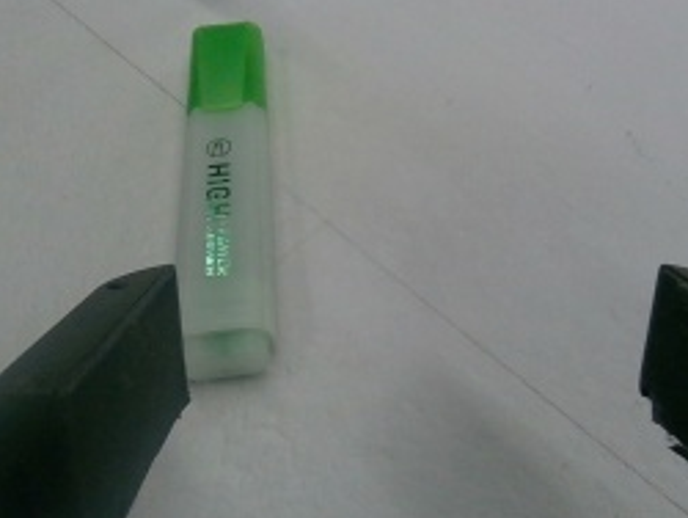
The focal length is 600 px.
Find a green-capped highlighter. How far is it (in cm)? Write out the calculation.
Position in the image: (224, 230)
Opposite edges: (183, 201), (271, 201)
Size in the image = 271 − 183 = 88 px
Physical size ≈ 2.3 cm
Depth = focal length × physical size / size in the image = 600 × 2.3 / 88 = 15.7 cm
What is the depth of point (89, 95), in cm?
20.3
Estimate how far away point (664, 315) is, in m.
0.090
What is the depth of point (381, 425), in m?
0.142
